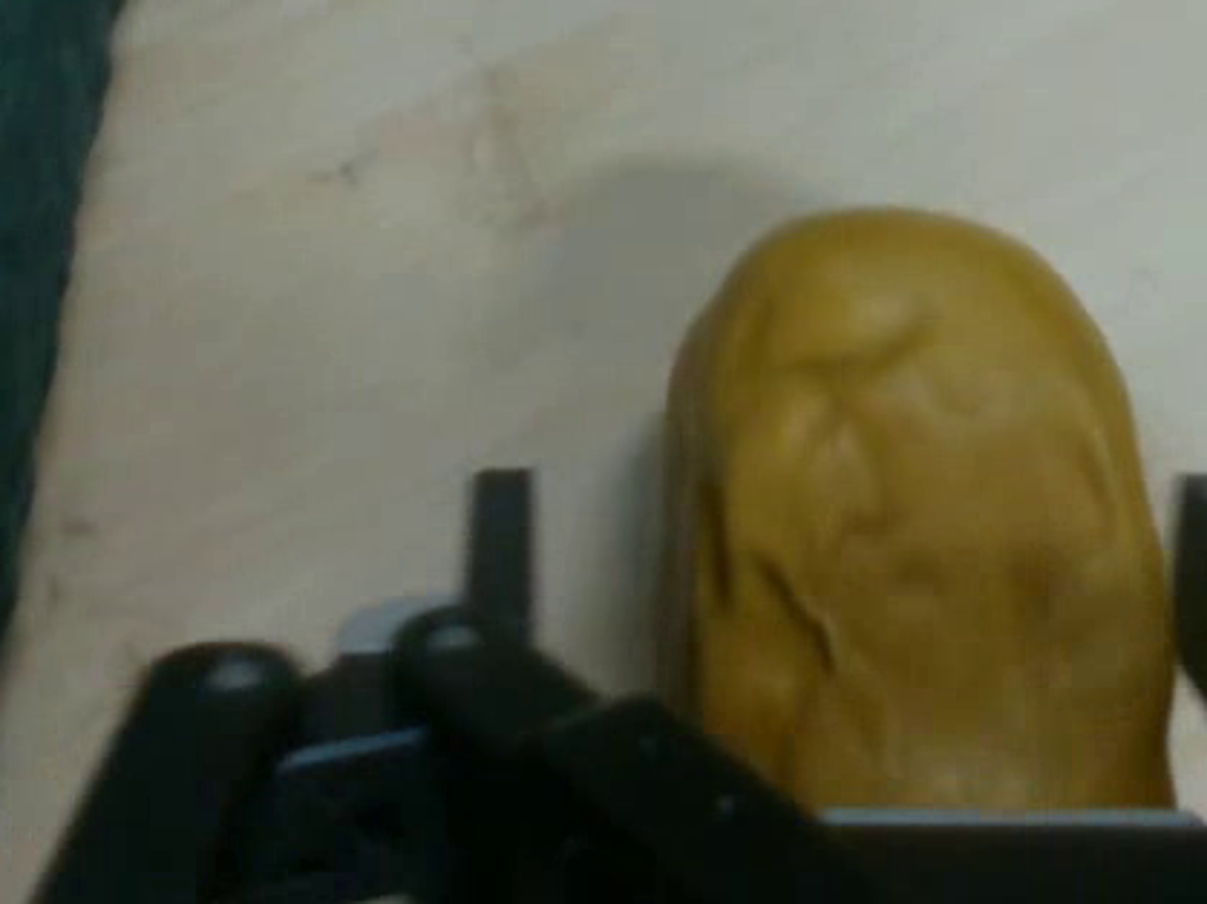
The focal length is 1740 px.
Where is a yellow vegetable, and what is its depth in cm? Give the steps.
Pixel: (920, 617)
Edge pixels: (669, 509), (1147, 509)
Size in the image = 1147 - 669 = 478 px
Real size: about 4.8 cm
Distance from the camera = focal length * real size / size in the image = 1740 * 4.8 / 478 = 17.5 cm
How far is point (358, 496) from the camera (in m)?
0.22
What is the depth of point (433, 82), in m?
0.24
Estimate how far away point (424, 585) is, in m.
0.22
